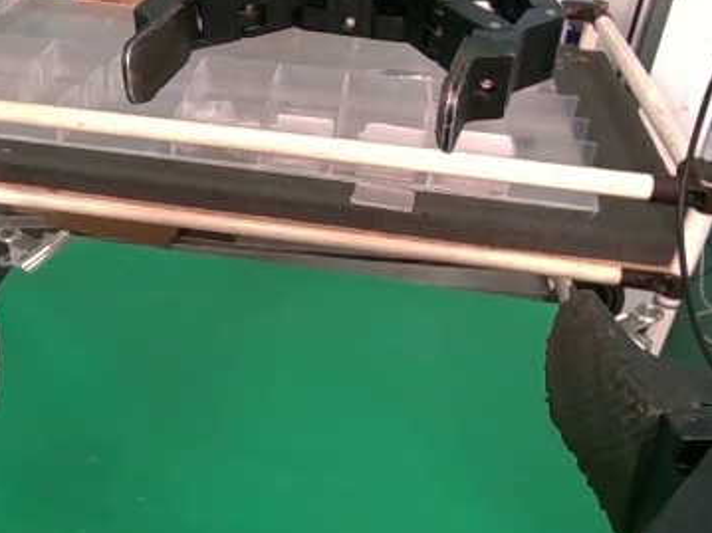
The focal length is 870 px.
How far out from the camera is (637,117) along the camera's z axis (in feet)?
3.91

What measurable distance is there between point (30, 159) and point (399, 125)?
1.526 feet

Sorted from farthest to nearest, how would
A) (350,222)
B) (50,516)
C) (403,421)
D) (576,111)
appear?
(576,111), (350,222), (403,421), (50,516)

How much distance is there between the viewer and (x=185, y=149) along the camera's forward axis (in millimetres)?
1047

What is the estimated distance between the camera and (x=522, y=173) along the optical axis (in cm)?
97.8

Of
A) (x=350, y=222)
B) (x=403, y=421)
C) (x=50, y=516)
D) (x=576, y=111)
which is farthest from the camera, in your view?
(x=576, y=111)

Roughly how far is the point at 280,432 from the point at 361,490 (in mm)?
77

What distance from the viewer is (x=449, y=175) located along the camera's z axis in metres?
1.03

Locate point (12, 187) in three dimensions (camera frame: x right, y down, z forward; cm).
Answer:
(-41.9, -9.7, 100.5)

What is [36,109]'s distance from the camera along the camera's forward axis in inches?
38.66

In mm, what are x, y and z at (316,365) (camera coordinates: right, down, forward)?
(-36, 83, 728)

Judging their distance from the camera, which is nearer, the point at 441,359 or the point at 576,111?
the point at 441,359

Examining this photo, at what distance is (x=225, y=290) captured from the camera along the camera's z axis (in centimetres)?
79.4

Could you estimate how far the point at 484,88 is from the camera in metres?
0.31

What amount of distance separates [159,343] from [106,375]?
0.191ft

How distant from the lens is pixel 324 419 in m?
0.68

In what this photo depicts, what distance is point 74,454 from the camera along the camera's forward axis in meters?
0.60

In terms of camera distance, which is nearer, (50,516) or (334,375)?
(50,516)

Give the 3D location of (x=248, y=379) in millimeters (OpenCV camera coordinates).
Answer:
(-89, 92, 698)

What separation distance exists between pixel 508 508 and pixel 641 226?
486 mm

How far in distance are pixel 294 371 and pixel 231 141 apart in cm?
36.0

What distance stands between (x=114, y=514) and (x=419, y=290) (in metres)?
0.38

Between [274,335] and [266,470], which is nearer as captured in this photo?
[266,470]
